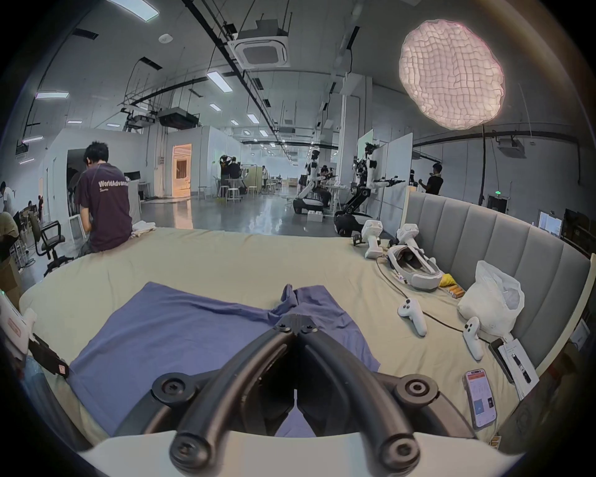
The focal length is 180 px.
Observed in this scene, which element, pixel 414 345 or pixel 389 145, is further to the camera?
pixel 389 145

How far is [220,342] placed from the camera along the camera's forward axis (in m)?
0.313

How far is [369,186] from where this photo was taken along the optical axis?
239.6 centimetres

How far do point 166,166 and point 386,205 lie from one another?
7914 millimetres

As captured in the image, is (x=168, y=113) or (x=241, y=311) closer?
(x=241, y=311)

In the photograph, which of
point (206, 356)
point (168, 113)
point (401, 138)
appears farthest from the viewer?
point (168, 113)

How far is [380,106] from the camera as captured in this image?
499.6cm

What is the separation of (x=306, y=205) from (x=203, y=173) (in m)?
4.645

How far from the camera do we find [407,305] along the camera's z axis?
43.1 centimetres

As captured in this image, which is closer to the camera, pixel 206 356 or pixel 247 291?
pixel 206 356

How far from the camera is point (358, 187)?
2566 millimetres

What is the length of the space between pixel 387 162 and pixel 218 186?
5.730 metres

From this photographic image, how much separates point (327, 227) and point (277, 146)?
15.799ft

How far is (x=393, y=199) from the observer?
273.1 centimetres

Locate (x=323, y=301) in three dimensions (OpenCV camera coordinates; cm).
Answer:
(6.9, 17.1, 45.8)

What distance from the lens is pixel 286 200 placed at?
18.604ft

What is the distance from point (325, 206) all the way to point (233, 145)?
5112mm

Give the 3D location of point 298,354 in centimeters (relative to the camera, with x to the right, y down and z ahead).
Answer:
(0.0, 6.4, 8.4)

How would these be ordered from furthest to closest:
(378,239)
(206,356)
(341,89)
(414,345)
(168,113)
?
(168,113) → (341,89) → (378,239) → (414,345) → (206,356)

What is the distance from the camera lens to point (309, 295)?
1.532 feet

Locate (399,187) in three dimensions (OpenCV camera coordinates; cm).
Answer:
(164.7, -83.8, 249.8)

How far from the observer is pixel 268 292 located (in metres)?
0.511

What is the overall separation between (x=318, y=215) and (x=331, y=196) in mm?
925
